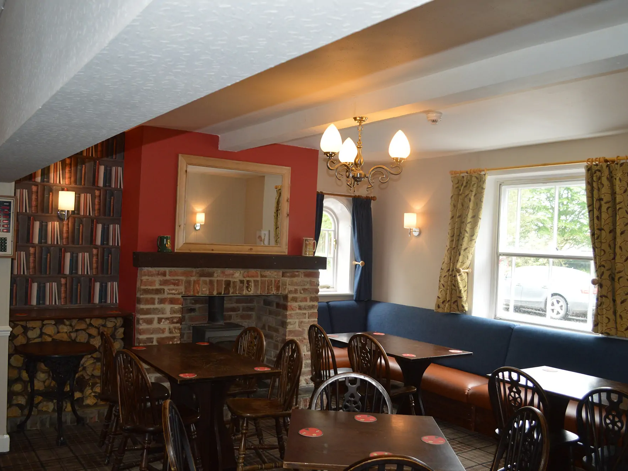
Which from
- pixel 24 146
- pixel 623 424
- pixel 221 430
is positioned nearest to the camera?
pixel 24 146

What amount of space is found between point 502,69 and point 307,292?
3.29m

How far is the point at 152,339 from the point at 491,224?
3.55m

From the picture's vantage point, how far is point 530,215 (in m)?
5.61

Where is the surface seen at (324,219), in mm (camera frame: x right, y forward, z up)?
(137, 7144, 203)

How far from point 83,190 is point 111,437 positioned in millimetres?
2290

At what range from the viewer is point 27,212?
4.85m

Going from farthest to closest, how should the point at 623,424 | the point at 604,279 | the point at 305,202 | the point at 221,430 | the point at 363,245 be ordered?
the point at 363,245 > the point at 305,202 > the point at 604,279 > the point at 221,430 > the point at 623,424

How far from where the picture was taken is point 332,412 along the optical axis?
9.35ft

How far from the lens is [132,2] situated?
92cm

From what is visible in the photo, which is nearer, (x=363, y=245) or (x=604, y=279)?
(x=604, y=279)

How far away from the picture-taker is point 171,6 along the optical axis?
865mm

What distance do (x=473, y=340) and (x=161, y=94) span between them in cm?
478

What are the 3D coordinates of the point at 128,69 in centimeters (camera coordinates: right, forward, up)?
(-40, 120, 35)

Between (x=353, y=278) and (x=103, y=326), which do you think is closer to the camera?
(x=103, y=326)

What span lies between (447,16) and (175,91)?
4.82 feet

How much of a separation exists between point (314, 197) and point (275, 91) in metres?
2.21

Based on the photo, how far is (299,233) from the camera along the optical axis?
18.6 feet

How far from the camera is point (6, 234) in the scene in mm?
3866

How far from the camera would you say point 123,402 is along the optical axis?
10.9ft

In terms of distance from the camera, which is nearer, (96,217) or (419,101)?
(419,101)

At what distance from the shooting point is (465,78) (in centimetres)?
296

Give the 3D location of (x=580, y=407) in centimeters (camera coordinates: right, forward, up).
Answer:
(144, 308, -93)
